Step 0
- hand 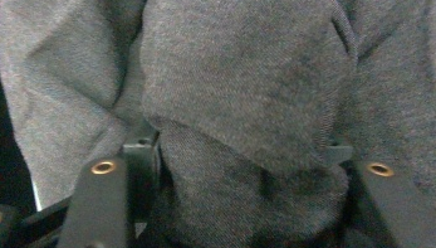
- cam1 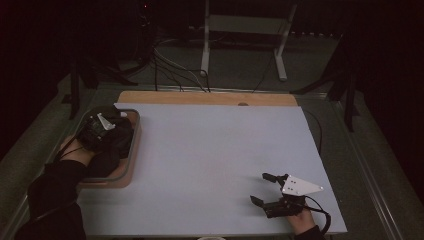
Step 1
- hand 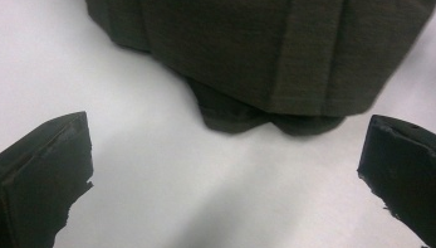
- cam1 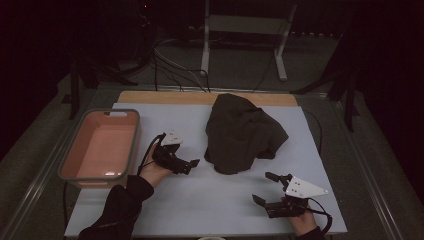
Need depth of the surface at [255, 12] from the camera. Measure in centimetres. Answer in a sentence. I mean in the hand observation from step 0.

I'd say 7.5 centimetres.

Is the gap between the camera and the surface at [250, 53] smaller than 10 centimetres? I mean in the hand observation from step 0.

Yes

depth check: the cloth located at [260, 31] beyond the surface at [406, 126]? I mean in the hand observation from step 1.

Yes

